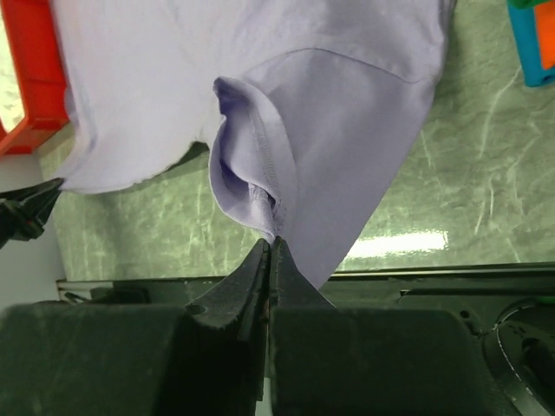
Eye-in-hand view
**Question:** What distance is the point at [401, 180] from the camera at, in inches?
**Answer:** Around 10.9 inches.

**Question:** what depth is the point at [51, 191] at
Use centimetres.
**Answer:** Close to 52.7 centimetres.

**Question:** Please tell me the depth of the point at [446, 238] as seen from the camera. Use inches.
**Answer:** The point at [446, 238] sits about 10.3 inches away.

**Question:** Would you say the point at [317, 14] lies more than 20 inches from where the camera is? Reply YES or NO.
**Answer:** NO

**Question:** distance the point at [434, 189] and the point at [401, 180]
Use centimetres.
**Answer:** Just about 2.6 centimetres.

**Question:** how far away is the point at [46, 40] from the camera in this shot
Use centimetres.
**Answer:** Its depth is about 58.6 centimetres.

